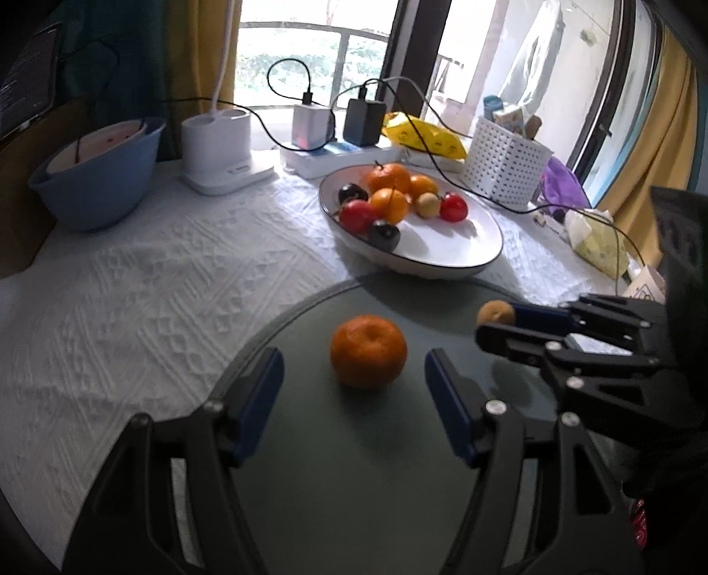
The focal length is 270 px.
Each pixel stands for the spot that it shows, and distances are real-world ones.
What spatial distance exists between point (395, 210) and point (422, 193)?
0.07m

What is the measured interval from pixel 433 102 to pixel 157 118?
2.15 metres

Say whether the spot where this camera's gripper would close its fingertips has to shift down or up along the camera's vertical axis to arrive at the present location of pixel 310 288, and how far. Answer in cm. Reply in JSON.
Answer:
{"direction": "up", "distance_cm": 3.3}

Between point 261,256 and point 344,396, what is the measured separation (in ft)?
0.39

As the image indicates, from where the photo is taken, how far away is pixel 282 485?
0.314 ft

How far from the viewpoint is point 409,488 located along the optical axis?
0.10 metres

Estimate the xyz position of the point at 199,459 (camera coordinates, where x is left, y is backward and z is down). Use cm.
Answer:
(3.9, -5.1, 4.5)

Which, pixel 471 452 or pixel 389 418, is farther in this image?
pixel 389 418

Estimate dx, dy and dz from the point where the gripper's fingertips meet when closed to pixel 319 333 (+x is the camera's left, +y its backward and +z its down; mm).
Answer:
(19, -27, -6)

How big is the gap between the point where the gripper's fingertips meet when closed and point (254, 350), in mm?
55

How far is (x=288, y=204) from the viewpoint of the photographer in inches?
9.94

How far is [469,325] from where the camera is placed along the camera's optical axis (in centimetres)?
18.1

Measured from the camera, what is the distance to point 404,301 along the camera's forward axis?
18.8cm

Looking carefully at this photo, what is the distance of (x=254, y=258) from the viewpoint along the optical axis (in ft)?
0.63

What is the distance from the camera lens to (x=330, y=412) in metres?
0.13

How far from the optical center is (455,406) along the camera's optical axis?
78 millimetres

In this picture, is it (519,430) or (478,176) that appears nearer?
(519,430)

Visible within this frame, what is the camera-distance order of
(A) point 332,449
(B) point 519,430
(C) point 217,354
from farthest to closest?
(C) point 217,354, (A) point 332,449, (B) point 519,430

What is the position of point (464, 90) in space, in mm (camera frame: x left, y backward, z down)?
(-873, -1566, -1506)

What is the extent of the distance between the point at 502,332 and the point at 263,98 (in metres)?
1.88

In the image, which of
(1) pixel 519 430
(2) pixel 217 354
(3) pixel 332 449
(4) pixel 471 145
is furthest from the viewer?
(4) pixel 471 145

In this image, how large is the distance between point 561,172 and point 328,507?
0.60 meters

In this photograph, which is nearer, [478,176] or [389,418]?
[389,418]

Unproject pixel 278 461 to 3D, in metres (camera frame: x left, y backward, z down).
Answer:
(0.034, -0.104, 0.082)

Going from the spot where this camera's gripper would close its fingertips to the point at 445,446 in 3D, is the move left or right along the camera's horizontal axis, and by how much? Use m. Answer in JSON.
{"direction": "right", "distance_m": 0.050}

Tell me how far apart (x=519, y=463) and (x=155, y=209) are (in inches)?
12.39

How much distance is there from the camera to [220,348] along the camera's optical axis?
140 millimetres
